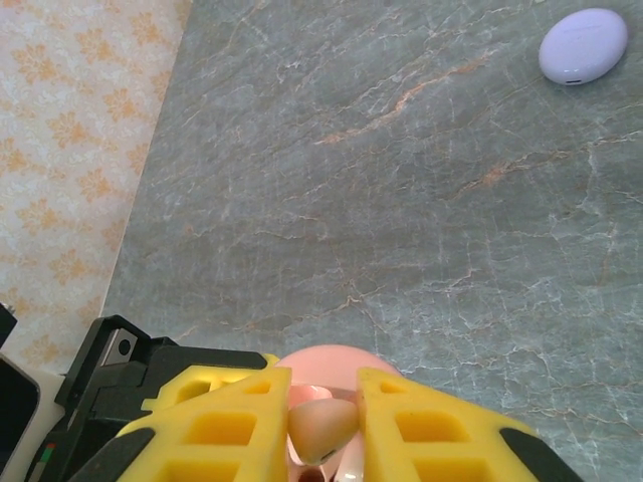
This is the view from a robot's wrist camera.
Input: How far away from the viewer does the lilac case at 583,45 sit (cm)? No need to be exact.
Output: It's roughly 25cm from the lens.
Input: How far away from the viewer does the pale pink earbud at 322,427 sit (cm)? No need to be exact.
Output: It's roughly 8cm from the lens.
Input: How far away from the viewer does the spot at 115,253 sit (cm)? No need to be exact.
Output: It's roughly 70cm from the lens.
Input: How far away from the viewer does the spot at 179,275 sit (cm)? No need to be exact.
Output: It's roughly 50cm from the lens.
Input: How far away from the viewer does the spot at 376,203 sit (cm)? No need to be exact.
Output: It's roughly 35cm from the lens.
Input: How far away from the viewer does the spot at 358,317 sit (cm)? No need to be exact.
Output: It's roughly 33cm from the lens.
